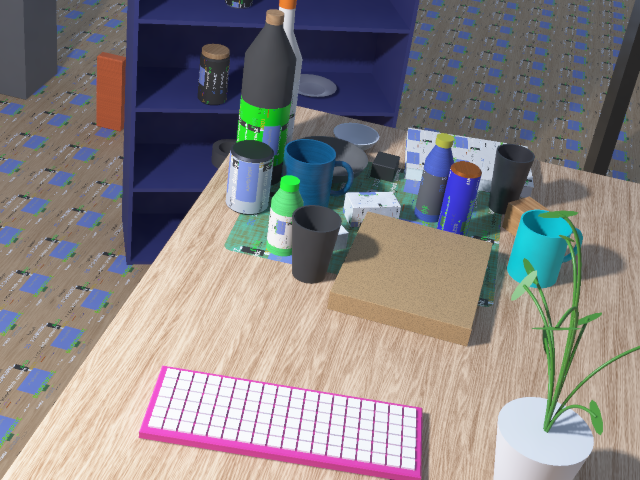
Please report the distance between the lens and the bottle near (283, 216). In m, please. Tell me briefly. I'd estimate 1.64 m.
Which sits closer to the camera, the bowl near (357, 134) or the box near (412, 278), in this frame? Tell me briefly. Closer: the box
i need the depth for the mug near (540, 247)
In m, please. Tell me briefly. Approximately 1.65 m.
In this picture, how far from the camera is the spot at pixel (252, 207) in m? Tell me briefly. 1.76 m from the camera.
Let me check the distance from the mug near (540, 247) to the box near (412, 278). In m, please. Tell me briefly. Around 0.22 m, point to point.
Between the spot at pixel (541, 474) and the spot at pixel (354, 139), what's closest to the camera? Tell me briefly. I'd say the spot at pixel (541, 474).
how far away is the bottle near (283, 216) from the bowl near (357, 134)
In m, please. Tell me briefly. Straight line: 0.46 m.
